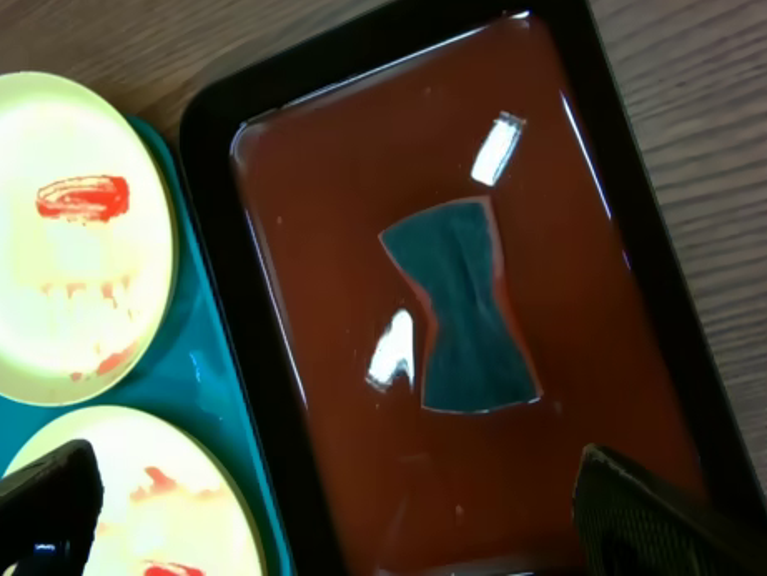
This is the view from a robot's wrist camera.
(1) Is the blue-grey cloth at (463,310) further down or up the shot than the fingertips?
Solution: up
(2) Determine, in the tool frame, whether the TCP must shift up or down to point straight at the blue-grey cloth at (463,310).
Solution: down
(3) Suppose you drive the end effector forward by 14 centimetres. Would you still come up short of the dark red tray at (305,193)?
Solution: yes
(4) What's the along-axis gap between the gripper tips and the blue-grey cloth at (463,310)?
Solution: 13 centimetres
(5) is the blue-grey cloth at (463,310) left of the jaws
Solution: no
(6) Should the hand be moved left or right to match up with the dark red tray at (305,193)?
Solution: left
